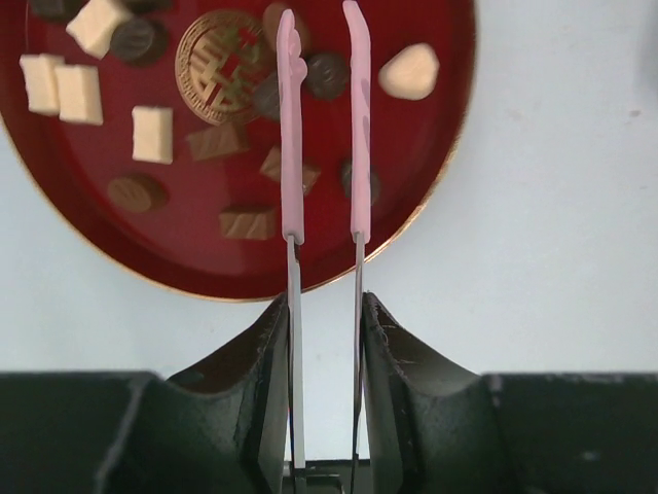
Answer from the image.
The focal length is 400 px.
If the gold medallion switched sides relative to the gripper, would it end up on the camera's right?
Yes

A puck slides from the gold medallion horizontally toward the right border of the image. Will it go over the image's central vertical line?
Yes

